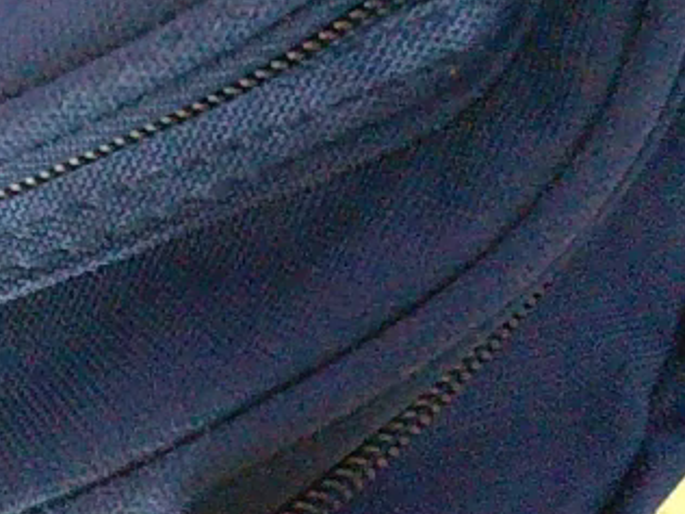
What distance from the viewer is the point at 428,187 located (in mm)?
115

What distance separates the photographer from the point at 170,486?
0.345 feet

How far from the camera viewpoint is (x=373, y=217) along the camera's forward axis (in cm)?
11.3

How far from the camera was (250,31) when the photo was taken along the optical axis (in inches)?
3.75

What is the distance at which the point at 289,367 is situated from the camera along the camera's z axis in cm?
10.9

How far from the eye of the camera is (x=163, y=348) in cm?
10.7

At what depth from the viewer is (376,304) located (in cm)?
11.3

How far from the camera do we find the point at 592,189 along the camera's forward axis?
123 mm
